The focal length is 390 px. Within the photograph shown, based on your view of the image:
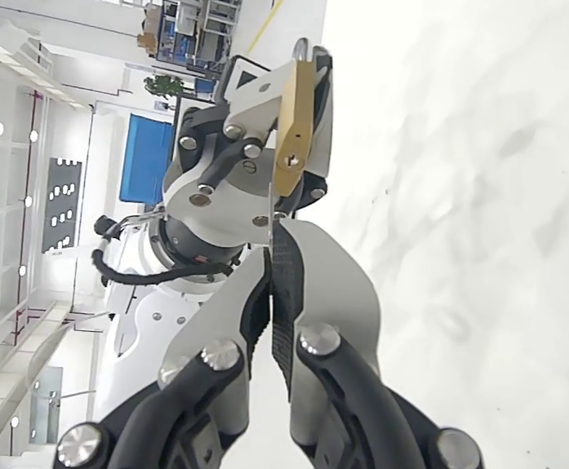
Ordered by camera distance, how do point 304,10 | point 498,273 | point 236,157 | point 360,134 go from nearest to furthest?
1. point 236,157
2. point 498,273
3. point 360,134
4. point 304,10

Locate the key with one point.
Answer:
(272, 201)

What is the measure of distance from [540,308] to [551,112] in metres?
0.096

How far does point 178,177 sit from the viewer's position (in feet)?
0.668

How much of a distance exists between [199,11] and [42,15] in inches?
77.98

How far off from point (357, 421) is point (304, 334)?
2.2 centimetres

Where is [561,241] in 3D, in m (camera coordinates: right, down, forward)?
(0.130, 0.003, 0.188)

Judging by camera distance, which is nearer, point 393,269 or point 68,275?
point 393,269

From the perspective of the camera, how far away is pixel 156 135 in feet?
6.592

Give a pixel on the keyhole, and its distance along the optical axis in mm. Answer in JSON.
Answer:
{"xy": [289, 163], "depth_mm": 152}

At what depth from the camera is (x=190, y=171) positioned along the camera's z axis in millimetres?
197

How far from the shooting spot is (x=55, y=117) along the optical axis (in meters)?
5.953

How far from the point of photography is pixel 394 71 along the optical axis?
346 mm

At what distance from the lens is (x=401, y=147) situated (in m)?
0.323

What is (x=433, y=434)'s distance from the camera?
0.073 meters

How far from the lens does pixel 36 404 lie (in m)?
5.603

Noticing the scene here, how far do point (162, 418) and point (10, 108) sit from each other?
686.5 cm

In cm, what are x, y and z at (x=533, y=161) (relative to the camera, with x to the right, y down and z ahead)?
(12.8, -3.8, 20.7)

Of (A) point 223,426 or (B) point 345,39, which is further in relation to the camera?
(B) point 345,39
